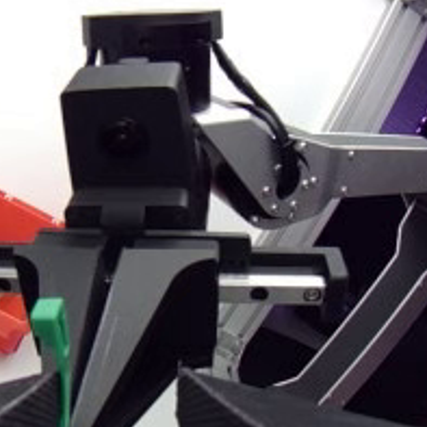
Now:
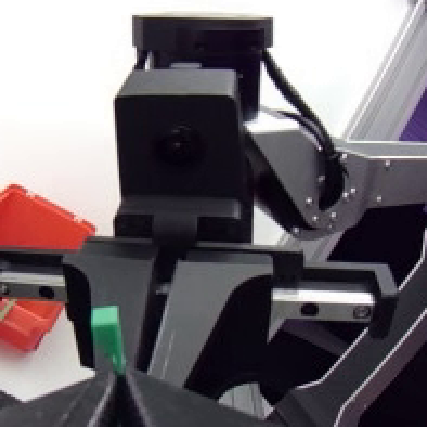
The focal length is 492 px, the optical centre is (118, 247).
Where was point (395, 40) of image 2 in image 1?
[372, 37]
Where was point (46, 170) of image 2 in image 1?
[24, 173]
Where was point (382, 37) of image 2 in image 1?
[359, 35]
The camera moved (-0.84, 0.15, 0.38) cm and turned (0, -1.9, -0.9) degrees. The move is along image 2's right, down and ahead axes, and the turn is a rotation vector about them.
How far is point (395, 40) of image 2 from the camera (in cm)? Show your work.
Same point in image 1: (372, 37)
Lens distortion: too large to triangulate
Depth by eye ≈ 65.2 cm
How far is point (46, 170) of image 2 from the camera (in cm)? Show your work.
Same point in image 1: (24, 173)
Lens distortion: small
With the camera's turn undone = (24, 173) rotated by (0, 1.9, 0.9) degrees = (42, 172)
Disparity in x = 42 - 46 = -4 px, too small to triangulate
Depth by eye ≈ 82.0 cm
